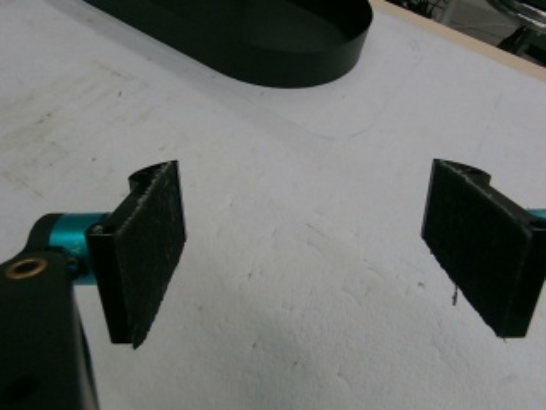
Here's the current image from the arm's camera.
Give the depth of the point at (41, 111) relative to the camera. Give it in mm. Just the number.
225
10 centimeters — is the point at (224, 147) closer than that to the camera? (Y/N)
N
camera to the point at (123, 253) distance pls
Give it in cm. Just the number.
7.4
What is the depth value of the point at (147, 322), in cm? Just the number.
8.5
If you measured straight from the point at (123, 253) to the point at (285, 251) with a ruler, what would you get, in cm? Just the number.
12.0
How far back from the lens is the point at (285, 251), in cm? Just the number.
18.7
